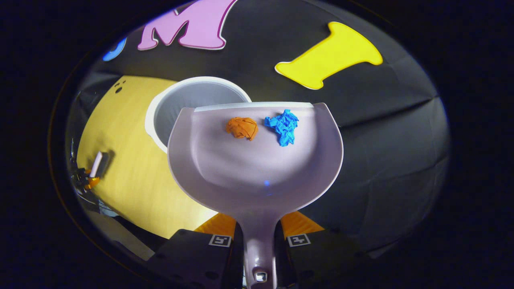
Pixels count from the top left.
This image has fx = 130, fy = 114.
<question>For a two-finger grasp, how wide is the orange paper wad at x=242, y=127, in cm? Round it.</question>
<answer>I'd estimate 4 centimetres.</answer>
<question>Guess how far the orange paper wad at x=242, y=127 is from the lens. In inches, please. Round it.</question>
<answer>Close to 6 inches.</answer>
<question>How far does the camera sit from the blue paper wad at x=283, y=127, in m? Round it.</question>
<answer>Maybe 0.16 metres.</answer>
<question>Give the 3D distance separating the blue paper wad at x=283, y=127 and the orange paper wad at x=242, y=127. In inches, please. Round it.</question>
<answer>Best guess: 2 inches.</answer>
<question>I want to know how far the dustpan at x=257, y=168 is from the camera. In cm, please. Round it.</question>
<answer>Roughly 16 centimetres.</answer>
